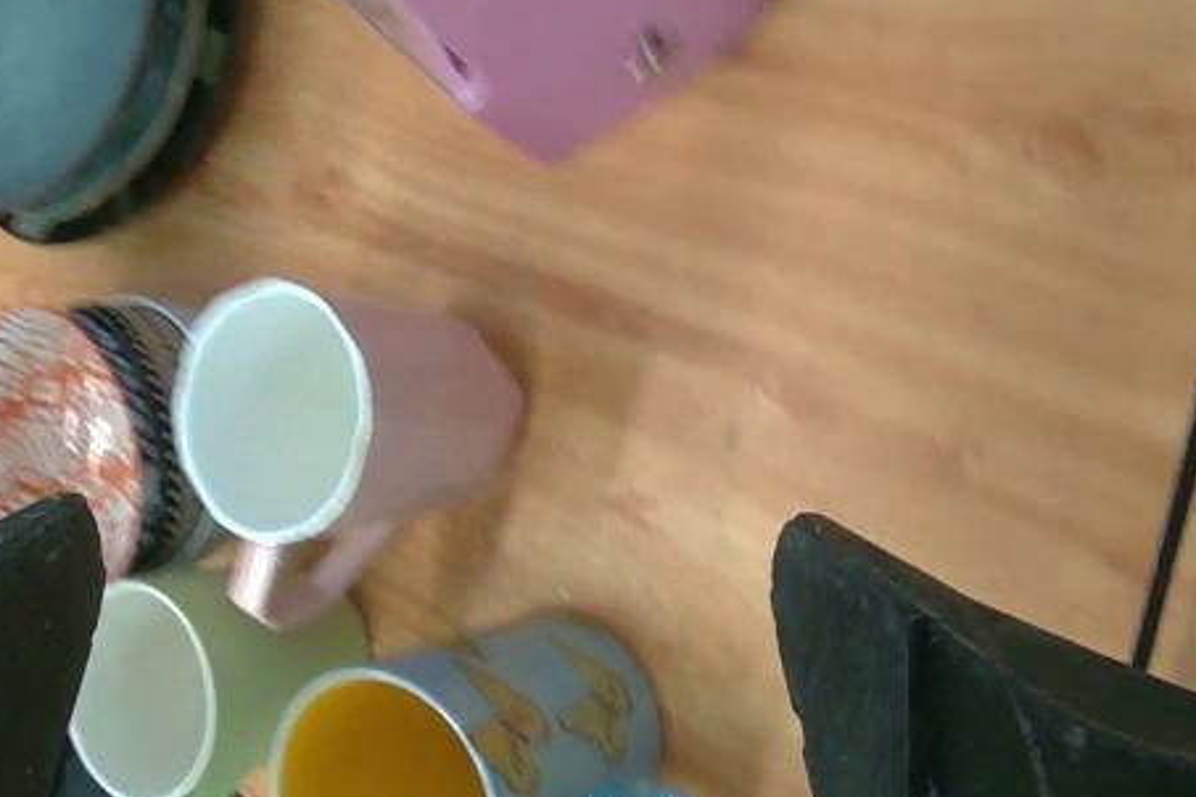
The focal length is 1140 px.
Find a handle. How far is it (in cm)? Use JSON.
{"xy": [289, 603], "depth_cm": 40.0}
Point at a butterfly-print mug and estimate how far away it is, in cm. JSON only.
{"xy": [500, 737], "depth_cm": 32.3}
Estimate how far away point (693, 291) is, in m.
0.40
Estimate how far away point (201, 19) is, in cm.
49.3
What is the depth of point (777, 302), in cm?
38.6
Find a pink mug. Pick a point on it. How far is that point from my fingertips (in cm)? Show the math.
Where the fingertips would meet: at (431, 524), depth ~ 14.9 cm
Pink mug: at (399, 405), depth ~ 35.3 cm
Ahead = object depth - fingertip depth = 35.3 - 14.9 = 20.4 cm
Right of the fingertips ~ -1.8 cm
Down from the fingertips ~ -1.2 cm
Straight-line distance = sqrt(ahead**2 + right**2 + down**2) = sqrt(20.4**2 + (-1.8)**2 + (-1.2)**2) = 20.5 cm
